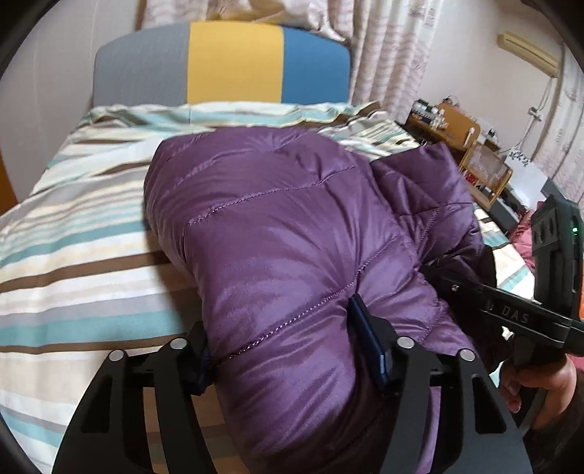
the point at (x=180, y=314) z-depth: 16.7 cm
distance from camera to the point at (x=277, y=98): 80.1 cm
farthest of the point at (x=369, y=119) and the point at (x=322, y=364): the point at (x=369, y=119)
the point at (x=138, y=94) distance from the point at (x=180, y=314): 83.2 cm
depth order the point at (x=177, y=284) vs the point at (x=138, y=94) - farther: the point at (x=138, y=94)
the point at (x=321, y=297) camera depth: 9.9 cm
